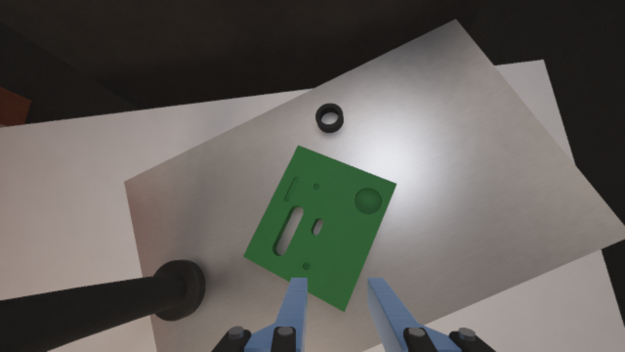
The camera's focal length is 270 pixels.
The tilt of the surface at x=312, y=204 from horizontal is 0°.
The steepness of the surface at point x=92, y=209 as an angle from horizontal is 0°.
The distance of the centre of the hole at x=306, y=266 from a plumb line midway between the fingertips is 2.7 inches.
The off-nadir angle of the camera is 18°.
